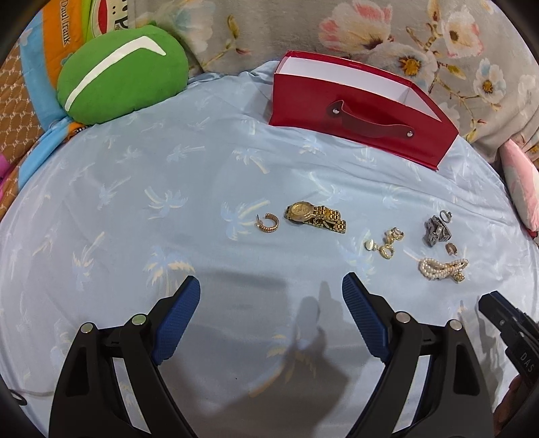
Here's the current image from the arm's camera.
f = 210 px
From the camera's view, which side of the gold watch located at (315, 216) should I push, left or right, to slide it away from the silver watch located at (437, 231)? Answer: Right
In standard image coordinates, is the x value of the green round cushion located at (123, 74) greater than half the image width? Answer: No
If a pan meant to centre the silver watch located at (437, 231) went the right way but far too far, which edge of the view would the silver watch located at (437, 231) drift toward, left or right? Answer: Left
